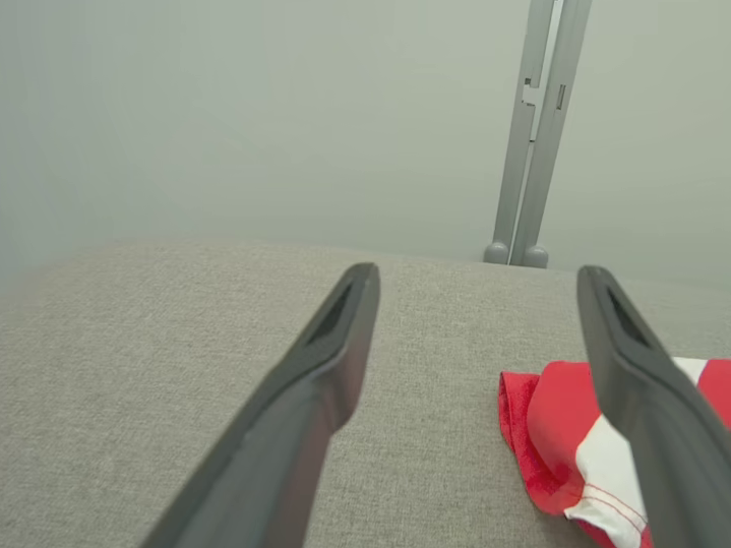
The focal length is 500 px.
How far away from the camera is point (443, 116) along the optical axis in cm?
71.7

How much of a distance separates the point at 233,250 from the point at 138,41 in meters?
0.423

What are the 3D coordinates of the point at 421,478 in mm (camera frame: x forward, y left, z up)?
(263, -30, -107)

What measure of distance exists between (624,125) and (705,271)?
12.46 inches

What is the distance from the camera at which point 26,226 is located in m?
0.894

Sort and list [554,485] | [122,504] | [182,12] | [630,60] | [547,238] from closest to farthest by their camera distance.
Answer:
[554,485]
[122,504]
[630,60]
[182,12]
[547,238]

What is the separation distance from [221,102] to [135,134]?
14.2 centimetres

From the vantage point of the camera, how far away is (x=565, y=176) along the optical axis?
0.735 m

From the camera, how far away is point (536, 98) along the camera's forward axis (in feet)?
2.251

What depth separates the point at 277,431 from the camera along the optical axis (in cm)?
7.2

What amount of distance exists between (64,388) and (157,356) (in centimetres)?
5.1

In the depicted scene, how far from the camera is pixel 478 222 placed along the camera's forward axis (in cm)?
79.2

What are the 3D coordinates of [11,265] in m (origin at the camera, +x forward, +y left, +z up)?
(0.932, 0.582, 0.015)

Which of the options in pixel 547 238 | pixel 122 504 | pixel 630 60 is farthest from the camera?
pixel 547 238

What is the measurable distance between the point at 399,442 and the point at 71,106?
2.450ft

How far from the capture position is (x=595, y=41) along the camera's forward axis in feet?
2.081

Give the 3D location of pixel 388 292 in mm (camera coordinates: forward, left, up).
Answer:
(422, -20, -15)

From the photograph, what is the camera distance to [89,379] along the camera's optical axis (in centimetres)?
33.6

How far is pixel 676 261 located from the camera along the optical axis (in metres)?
0.776

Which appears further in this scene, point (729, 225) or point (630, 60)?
point (729, 225)

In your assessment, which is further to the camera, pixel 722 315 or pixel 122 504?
pixel 722 315

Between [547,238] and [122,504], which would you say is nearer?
[122,504]

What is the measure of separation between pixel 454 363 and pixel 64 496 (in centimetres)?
22.0
